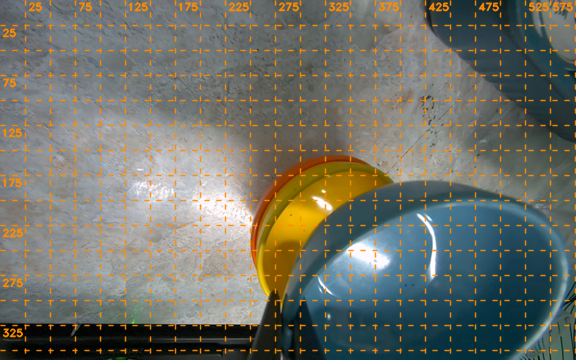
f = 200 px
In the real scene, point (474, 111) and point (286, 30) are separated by 224 mm, point to point.
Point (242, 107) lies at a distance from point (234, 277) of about 157 mm.
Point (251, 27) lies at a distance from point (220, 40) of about 23 mm.
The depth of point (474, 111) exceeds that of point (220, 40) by 85 mm.
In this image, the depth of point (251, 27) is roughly 140 mm.
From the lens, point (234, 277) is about 210 mm away.
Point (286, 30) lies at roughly 147 mm from the camera.
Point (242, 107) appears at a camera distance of 156 mm.
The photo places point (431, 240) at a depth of 108 mm.
